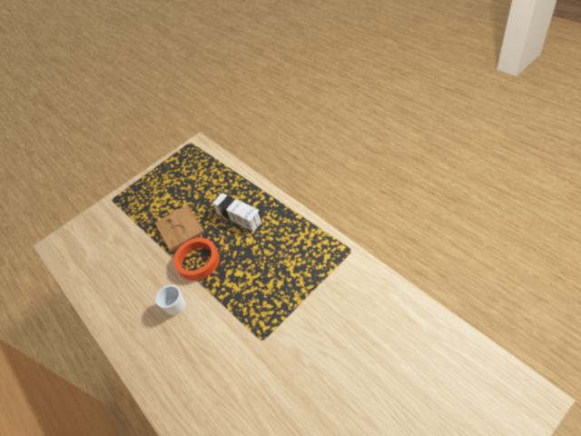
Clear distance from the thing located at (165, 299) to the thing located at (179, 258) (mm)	40
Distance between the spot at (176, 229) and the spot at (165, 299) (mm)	191
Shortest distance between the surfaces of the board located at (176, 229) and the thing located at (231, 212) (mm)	49
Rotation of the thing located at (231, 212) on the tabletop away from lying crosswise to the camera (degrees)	35
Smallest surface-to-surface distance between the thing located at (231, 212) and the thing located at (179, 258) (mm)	79
